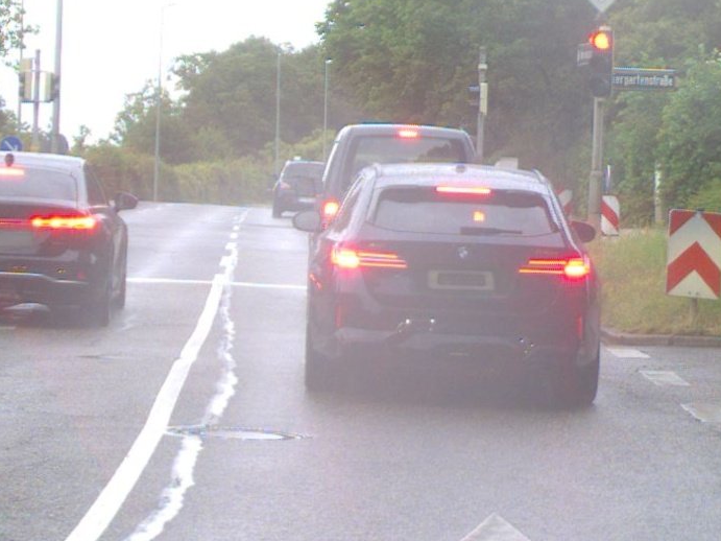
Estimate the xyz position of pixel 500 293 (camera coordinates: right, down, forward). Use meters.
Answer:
(0.87, 0.15, 22.20)

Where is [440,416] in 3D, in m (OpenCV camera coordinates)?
(0.49, 0.88, 21.85)

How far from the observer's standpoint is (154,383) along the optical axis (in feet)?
75.5

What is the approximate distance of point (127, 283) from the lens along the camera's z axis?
29539 millimetres

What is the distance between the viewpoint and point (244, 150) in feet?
73.0

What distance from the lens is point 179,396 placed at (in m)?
22.2

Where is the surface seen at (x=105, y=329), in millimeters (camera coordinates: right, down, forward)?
(-2100, 479, 29725)

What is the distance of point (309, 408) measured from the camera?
2205 centimetres

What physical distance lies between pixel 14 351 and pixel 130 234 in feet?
12.3

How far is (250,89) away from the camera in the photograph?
2212 centimetres

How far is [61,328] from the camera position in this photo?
29224 millimetres

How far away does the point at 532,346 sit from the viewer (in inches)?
878

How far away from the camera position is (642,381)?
25.4 meters
